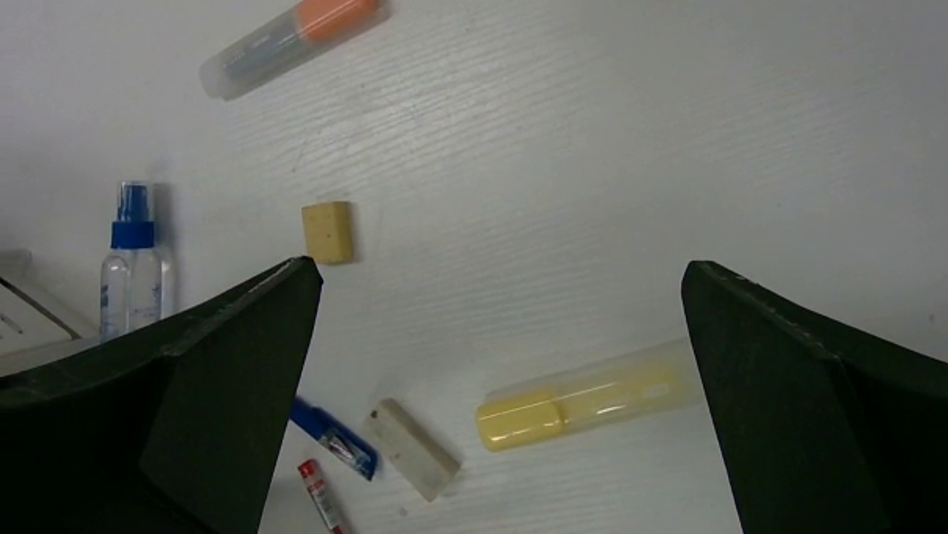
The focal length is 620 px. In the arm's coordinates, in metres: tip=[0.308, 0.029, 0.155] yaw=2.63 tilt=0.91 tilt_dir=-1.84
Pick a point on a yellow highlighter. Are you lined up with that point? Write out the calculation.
Yellow highlighter: at (584, 396)
Where the gripper would land if lowered straight down: (598, 234)
Gap right in the picture ~ -0.004 m
Gap up in the picture ~ -0.075 m
Picture right, in the arm's axes = (cos(yaw), sin(yaw)) = (cos(2.63), sin(2.63)) = (-0.872, 0.490)
Picture up, in the arm's axes = (-sin(yaw), cos(yaw)) = (-0.490, -0.872)
Move = gap right * picture right + gap up * picture up = -0.004 * (-0.872, 0.490) + (-0.075) * (-0.490, -0.872) = (0.040, 0.063) m
New position = tip + move = (0.308, 0.029) + (0.040, 0.063) = (0.348, 0.092) m
Distance to move = sqrt(0.040**2 + 0.063**2) = 0.075 m
Lined up (within 0.02 m)? 0.075 >= 0.02, so no
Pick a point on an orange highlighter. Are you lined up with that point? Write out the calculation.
Orange highlighter: at (294, 33)
Where the gripper would land if lowered straight down: (598, 234)
Gap right in the picture ~ -0.161 m
Gap up in the picture ~ 0.107 m
Picture right, in the arm's axes = (cos(yaw), sin(yaw)) = (cos(2.63), sin(2.63)) = (-0.872, 0.490)
Picture up, in the arm's axes = (-sin(yaw), cos(yaw)) = (-0.490, -0.872)
Move = gap right * picture right + gap up * picture up = -0.161 * (-0.872, 0.490) + 0.107 * (-0.490, -0.872) = (0.088, -0.172) m
New position = tip + move = (0.308, 0.029) + (0.088, -0.172) = (0.396, -0.143) m
Distance to move = sqrt(0.088**2 + (-0.172)**2) = 0.193 m
Lined up (within 0.02 m)? 0.193 >= 0.02, so no
